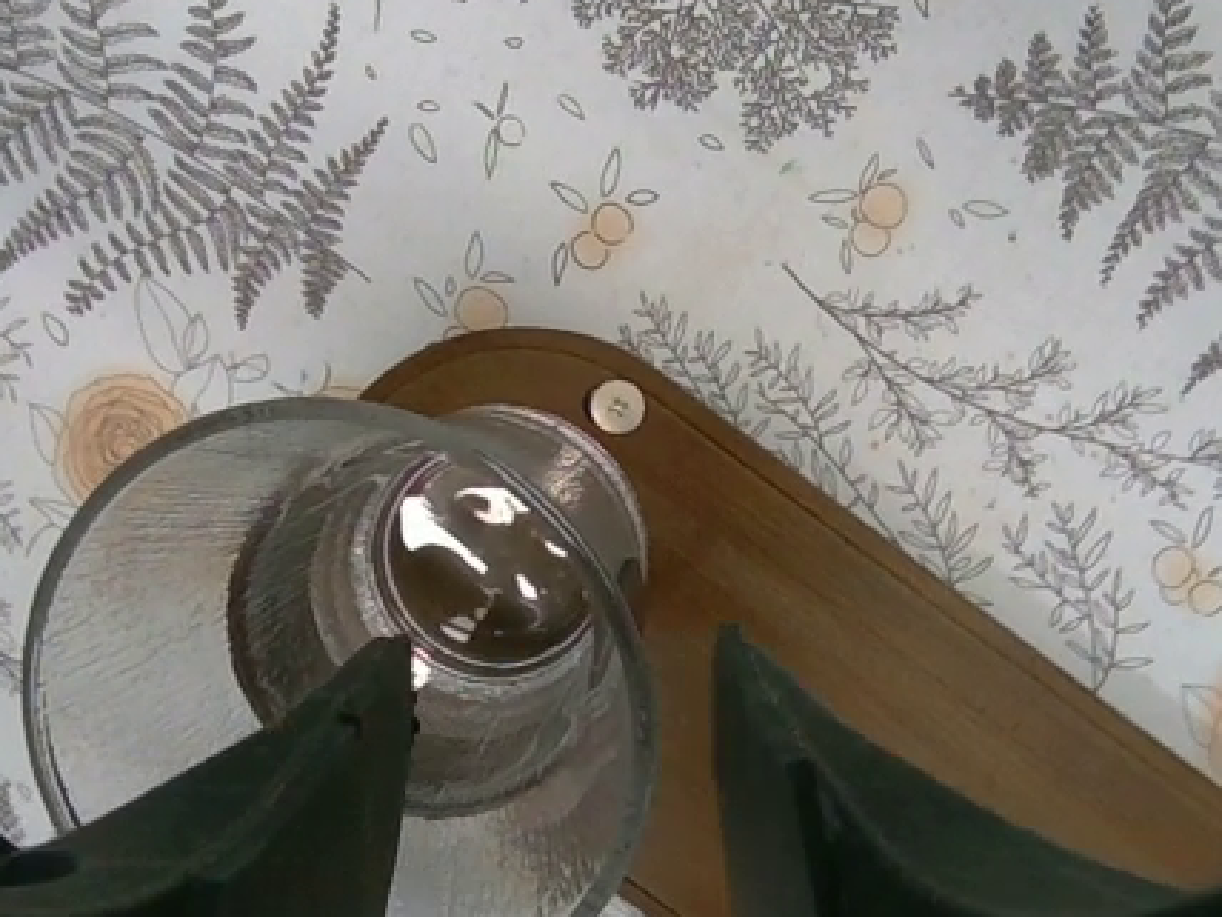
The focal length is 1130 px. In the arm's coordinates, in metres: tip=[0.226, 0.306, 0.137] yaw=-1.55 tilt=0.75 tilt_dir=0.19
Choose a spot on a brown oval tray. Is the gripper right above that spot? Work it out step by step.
Brown oval tray: at (752, 547)
Where the gripper would land: (632, 553)
Offset right in the picture ≈ 0.025 m
Offset up in the picture ≈ 0.000 m
Picture right, in the arm's axes = (cos(yaw), sin(yaw)) = (cos(-1.55), sin(-1.55)) = (0.021, -1.000)
Picture up, in the arm's axes = (-sin(yaw), cos(yaw)) = (1.000, 0.021)
Move = offset right · picture right + offset up · picture up = 0.025 · (0.021, -1.000) + 0.000 · (1.000, 0.021) = (0.001, -0.025) m
Target = tip + move = (0.226, 0.306) + (0.001, -0.025) = (0.227, 0.281) m
Distance to move = √(0.001² + (-0.025)²) = 0.025 m
Lined up (within 0.02 m)? 0.025 ≥ 0.02, so no
